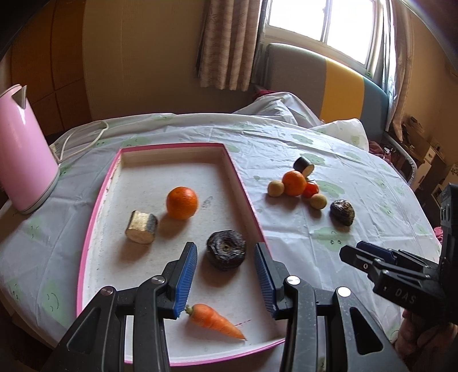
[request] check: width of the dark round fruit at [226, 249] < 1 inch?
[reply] no
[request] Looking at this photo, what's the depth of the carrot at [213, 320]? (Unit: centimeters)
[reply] It's about 12.3 centimeters away.
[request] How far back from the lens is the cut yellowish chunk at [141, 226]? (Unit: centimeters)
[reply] It's 16.5 centimeters away.
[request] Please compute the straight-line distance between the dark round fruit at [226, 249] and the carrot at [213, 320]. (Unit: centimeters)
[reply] Straight line: 7.0 centimeters.
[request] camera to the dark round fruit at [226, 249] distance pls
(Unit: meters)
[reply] Roughly 0.169 meters from the viewpoint.
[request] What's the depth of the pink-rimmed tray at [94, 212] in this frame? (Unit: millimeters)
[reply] It's about 167 millimeters away.
